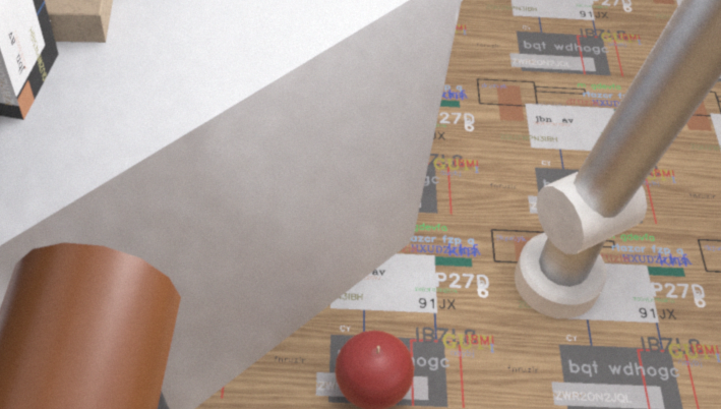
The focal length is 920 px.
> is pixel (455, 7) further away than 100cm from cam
No
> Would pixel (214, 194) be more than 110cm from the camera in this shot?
No
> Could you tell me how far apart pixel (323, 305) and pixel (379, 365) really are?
About 12.1cm
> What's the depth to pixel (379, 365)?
About 80.9cm
